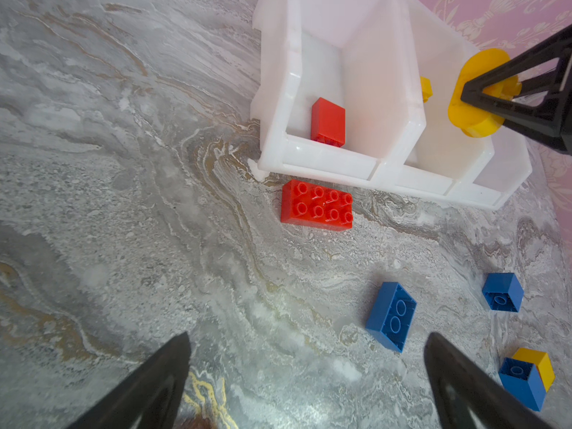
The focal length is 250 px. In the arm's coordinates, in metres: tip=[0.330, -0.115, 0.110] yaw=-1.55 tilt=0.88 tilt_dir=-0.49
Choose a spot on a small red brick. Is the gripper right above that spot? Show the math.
Small red brick: at (327, 121)
Going straight down, the gripper lands at: (234, 317)
Gap right in the picture ≈ 0.072 m
Gap up in the picture ≈ 0.163 m
Picture right, in the arm's axes = (cos(yaw), sin(yaw)) = (cos(-1.55), sin(-1.55)) = (0.021, -1.000)
Picture up, in the arm's axes = (-sin(yaw), cos(yaw)) = (1.000, 0.021)
Move = gap right × picture right + gap up × picture up = 0.072 × (0.021, -1.000) + 0.163 × (1.000, 0.021) = (0.165, -0.069) m
New position = tip + move = (0.330, -0.115) + (0.165, -0.069) = (0.495, -0.184) m
Length of the move = √(0.165² + (-0.069)²) = 0.179 m
Lined up (within 0.02 m)? 0.179 ≥ 0.02, so no
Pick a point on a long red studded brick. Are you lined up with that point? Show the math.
Long red studded brick: at (315, 206)
Going straight down, the gripper lands at: (234, 317)
Gap right in the picture ≈ 0.055 m
Gap up in the picture ≈ 0.079 m
Picture right, in the arm's axes = (cos(yaw), sin(yaw)) = (cos(-1.55), sin(-1.55)) = (0.021, -1.000)
Picture up, in the arm's axes = (-sin(yaw), cos(yaw)) = (1.000, 0.021)
Move = gap right × picture right + gap up × picture up = 0.055 × (0.021, -1.000) + 0.079 × (1.000, 0.021) = (0.080, -0.053) m
New position = tip + move = (0.330, -0.115) + (0.080, -0.053) = (0.410, -0.168) m
Length of the move = √(0.080² + (-0.053)²) = 0.096 m
Lined up (within 0.02 m)? 0.096 ≥ 0.02, so no
